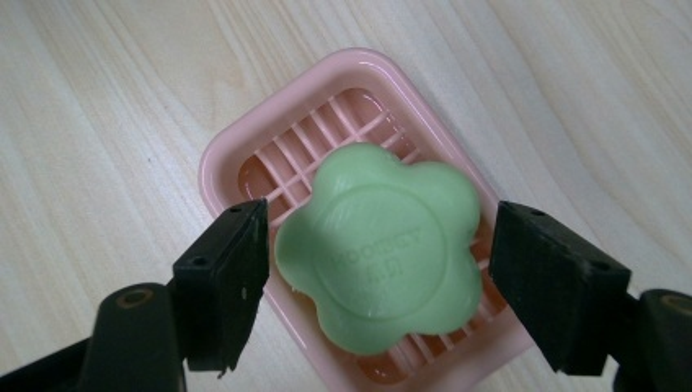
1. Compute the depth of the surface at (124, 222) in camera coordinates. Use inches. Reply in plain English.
Close to 6.4 inches.
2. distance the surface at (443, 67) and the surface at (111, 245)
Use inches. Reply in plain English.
Somewhere around 6.7 inches.
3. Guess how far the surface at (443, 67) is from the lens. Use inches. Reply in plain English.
The surface at (443, 67) sits about 6.2 inches away.
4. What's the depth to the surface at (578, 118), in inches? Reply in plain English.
Close to 6.0 inches.
